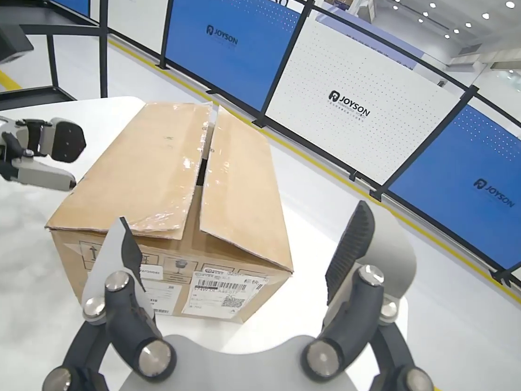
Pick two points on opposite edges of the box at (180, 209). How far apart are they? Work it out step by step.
Physical size ≈ 24.0 cm
Endpoints: (66, 198), (283, 219)
Size in pixels = √((283 - 66)² + (219 - 198)²) = 218 px
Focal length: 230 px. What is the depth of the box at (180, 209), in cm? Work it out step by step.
Depth = focal length · physical size / size in pixels = 230 · 24.0 / 218 = 25.3 cm
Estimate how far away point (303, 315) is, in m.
0.406
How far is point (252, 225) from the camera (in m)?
0.261
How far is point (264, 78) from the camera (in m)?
2.252
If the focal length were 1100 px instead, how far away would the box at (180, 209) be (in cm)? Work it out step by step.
Depth = focal length · physical size / size in pixels = 1100 · 24.0 / 218 = 121.1 cm
